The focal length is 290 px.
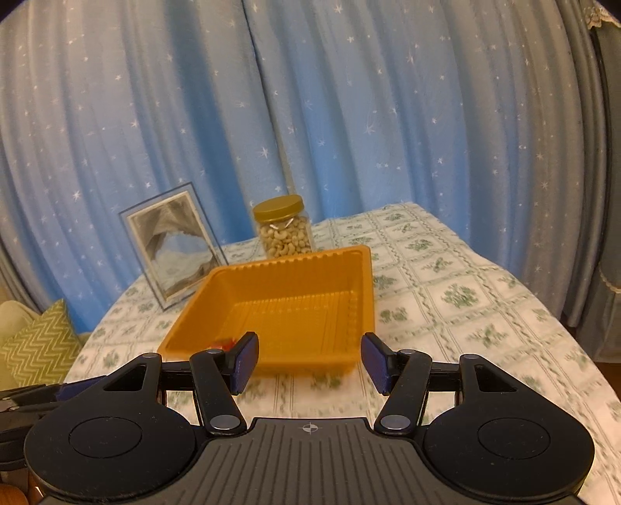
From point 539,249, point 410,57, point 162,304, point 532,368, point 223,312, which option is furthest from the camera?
point 539,249

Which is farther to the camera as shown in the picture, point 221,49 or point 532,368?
point 221,49

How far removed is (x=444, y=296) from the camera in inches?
15.19

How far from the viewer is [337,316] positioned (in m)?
0.415

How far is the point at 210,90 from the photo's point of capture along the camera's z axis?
693 mm

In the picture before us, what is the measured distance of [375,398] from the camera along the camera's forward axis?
28.2 centimetres

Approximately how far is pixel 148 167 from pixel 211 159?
0.200 m

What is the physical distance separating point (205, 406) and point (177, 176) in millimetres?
846

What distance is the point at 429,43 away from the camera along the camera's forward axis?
60.9 centimetres

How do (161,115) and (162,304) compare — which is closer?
(162,304)

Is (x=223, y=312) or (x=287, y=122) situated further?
(x=287, y=122)

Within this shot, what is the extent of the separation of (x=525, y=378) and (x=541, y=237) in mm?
1046

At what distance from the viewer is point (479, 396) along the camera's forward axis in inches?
2.38

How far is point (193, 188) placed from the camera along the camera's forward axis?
1.887 feet

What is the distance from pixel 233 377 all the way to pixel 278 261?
0.374 metres

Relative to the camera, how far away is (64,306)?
0.810m

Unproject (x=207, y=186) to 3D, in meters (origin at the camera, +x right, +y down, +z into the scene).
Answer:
(-0.301, -0.241, 0.799)

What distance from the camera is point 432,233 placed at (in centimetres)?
56.0

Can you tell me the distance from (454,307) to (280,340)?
24.8 centimetres

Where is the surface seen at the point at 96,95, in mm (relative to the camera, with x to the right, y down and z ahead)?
(-666, -541, 600)

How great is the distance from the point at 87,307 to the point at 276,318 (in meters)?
1.067

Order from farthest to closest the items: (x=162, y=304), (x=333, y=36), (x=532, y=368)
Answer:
(x=333, y=36), (x=162, y=304), (x=532, y=368)

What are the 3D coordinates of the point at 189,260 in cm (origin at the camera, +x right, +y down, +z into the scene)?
(-24.8, -1.8, 56.7)
